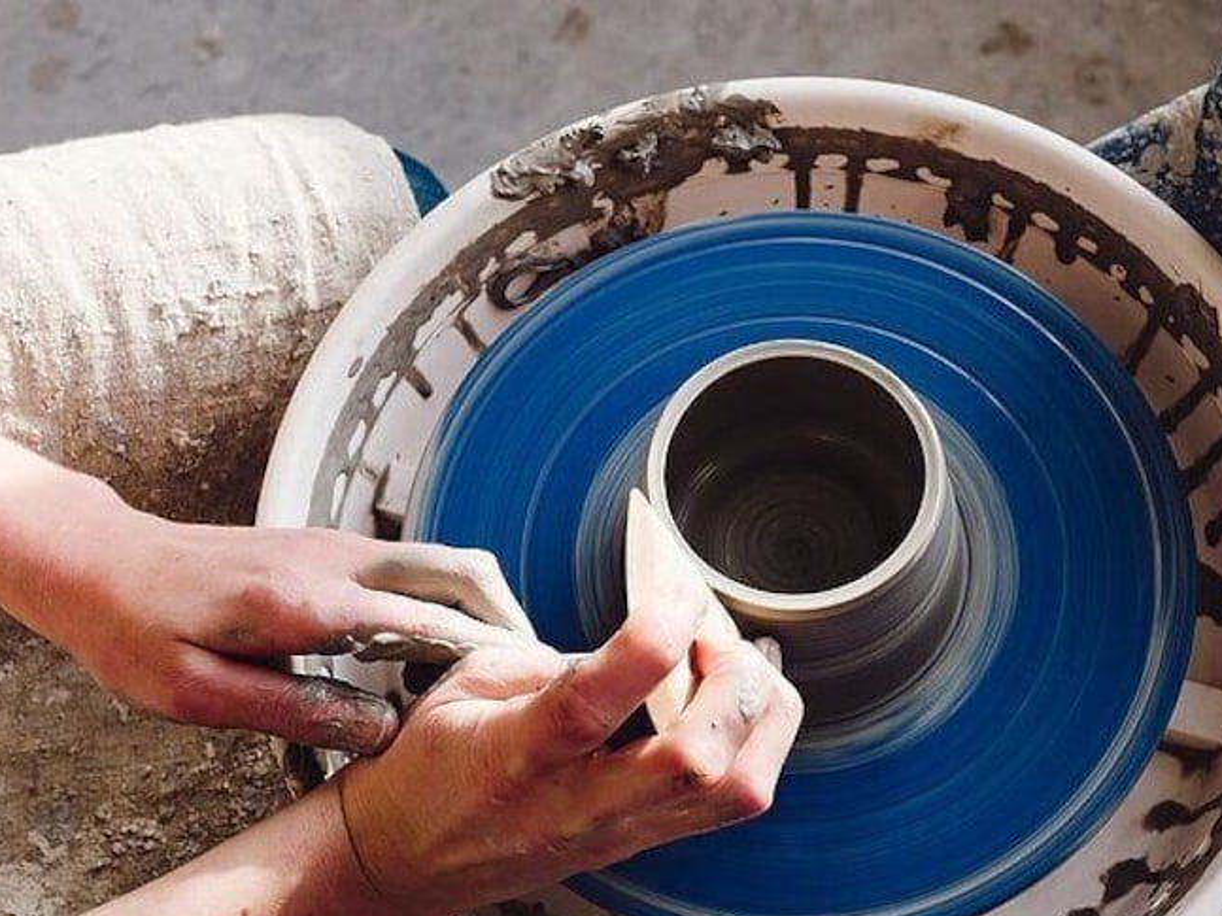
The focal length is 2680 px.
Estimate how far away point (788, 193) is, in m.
1.105
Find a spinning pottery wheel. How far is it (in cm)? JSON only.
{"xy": [896, 556], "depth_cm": 97.8}
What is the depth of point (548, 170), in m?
1.076
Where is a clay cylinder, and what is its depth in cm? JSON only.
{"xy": [816, 514], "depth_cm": 107.9}
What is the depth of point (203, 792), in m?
1.081
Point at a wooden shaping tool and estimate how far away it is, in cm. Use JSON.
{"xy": [667, 580], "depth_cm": 87.9}
